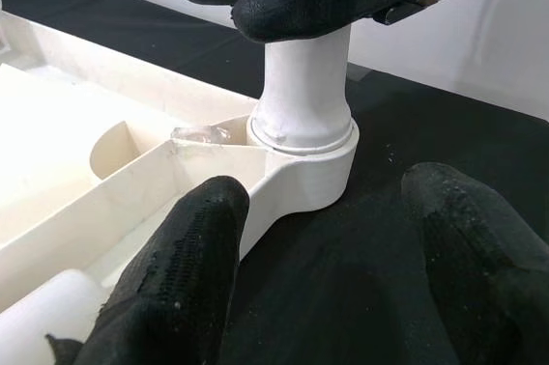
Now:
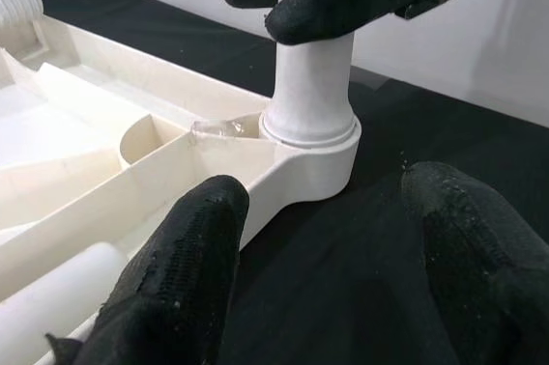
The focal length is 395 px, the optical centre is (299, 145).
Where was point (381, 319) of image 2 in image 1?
[390, 339]
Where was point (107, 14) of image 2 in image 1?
[72, 9]
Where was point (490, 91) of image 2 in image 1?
[480, 84]
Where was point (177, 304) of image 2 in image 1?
on the gripper
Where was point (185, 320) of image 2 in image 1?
on the gripper
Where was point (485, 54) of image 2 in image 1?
[475, 46]
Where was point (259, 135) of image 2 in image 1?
[248, 141]
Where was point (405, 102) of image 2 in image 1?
[394, 98]
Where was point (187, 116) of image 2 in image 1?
[167, 122]
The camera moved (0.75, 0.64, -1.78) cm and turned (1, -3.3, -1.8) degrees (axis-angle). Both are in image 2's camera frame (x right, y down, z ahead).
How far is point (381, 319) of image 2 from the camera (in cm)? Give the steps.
In image 1: (390, 339)
Lens distortion: small
With the camera's turn undone = (390, 339) rotated by (-1, 3.3, 1.8) degrees = (409, 354)
Disparity in y = 354 - 319 = 35 px
Pixels from centre = 354 - 145 = 209 px
Depth = (focal length · move down - pixels from centre · move ahead) / disparity = (395 · 0.64 - 209 · (-1.78)) / 35 = (252.8 - (-372.02)) / 35 = 624.82 / 35 = 17.9 cm
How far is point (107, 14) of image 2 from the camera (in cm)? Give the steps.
In image 1: (72, 9)
Lens distortion: small
With the camera's turn undone = (72, 9) rotated by (-1, 3.3, 1.8) degrees = (107, 14)
Disparity in x = 107 - 107 = 0 px, too small to triangulate
Depth ≈ 46.7 cm
